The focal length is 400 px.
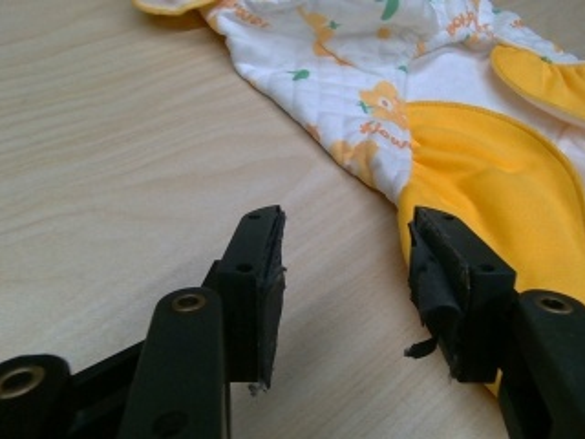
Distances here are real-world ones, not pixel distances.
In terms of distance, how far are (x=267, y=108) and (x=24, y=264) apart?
111mm

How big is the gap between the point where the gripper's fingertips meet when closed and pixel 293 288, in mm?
33

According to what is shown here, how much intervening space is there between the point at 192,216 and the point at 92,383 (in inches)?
3.55

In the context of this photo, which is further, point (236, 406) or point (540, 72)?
point (540, 72)

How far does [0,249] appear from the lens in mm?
130

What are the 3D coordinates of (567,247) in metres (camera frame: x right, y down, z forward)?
(0.105, 0.011, 0.144)

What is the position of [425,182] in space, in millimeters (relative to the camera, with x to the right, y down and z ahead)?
(55, -16, 161)

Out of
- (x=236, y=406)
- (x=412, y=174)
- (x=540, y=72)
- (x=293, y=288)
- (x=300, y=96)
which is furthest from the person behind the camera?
(x=540, y=72)

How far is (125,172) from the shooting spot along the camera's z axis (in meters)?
0.15

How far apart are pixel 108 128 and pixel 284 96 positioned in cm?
7.5

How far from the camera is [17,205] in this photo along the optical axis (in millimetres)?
139

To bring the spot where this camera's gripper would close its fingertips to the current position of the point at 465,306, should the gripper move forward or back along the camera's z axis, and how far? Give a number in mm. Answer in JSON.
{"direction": "back", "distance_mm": 44}

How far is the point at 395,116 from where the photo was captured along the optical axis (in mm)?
182

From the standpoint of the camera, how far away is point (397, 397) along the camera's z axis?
0.403ft

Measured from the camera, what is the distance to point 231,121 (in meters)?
0.17

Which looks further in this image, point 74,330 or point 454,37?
point 454,37

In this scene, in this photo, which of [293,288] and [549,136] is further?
[549,136]

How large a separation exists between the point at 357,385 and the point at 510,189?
100 millimetres

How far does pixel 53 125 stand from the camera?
0.16 meters

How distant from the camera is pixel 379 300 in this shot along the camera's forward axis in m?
0.14

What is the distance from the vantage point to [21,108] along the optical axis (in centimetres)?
16.0

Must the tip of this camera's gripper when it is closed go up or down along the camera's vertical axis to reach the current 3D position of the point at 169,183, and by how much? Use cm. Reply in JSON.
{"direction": "up", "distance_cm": 2.1}

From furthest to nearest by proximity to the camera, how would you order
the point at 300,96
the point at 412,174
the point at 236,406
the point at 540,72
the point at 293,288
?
the point at 540,72 → the point at 300,96 → the point at 412,174 → the point at 293,288 → the point at 236,406

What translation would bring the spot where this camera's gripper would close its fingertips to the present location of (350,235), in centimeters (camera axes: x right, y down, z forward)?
(0.6, -0.2, 4.0)

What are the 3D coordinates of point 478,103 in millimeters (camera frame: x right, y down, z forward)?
(98, -62, 204)

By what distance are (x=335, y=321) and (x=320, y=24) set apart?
14.3cm

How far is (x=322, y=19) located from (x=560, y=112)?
131mm
